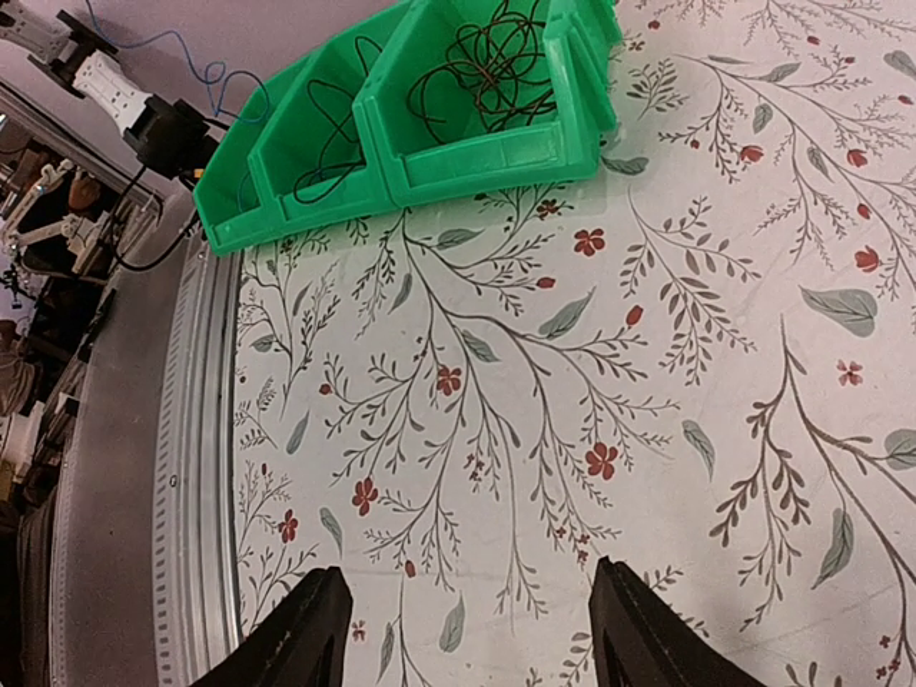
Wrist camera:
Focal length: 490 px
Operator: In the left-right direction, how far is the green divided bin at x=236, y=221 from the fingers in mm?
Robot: 191 mm left
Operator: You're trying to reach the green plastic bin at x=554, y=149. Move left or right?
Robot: right
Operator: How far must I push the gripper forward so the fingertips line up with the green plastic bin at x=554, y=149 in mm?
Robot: 168 mm
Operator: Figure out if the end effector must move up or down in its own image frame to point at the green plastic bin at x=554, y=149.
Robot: up
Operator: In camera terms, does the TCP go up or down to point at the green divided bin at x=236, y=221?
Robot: up
